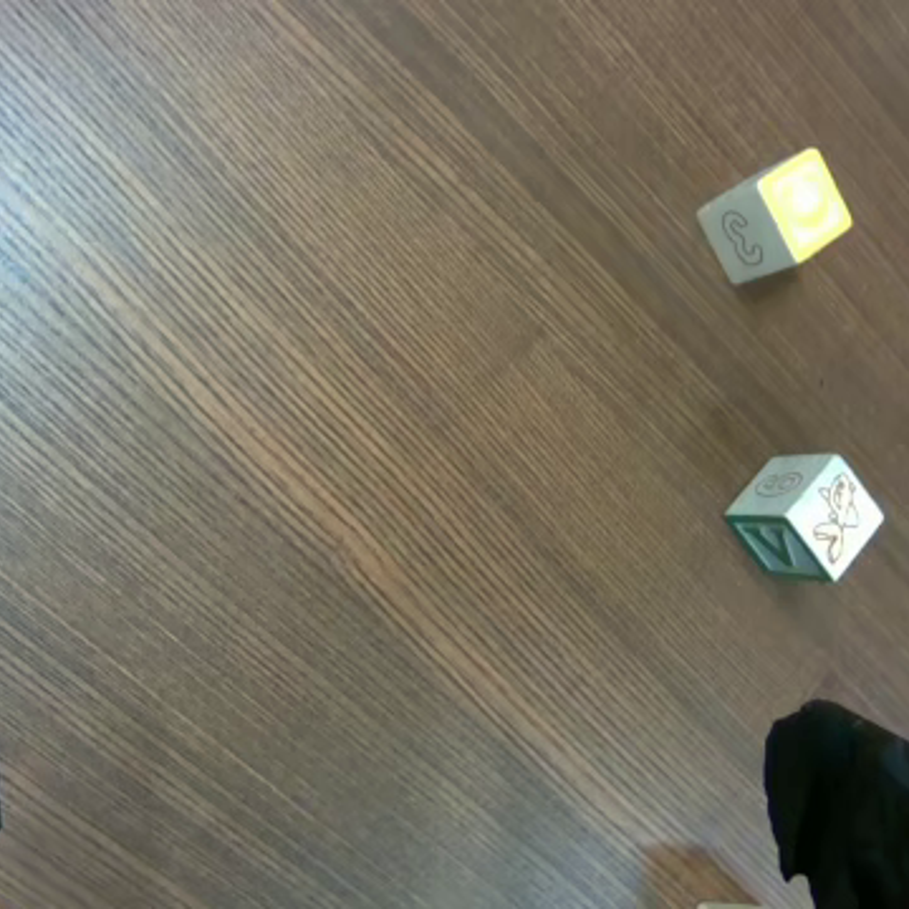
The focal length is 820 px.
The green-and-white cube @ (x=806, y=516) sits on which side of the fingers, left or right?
right

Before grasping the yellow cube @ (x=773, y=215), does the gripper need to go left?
No

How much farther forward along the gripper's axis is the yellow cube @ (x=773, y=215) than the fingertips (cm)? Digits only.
19.9

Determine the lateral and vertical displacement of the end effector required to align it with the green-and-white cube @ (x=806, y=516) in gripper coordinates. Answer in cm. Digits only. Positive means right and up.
(13.1, -5.8)

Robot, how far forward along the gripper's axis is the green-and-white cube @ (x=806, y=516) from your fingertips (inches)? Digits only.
6.0

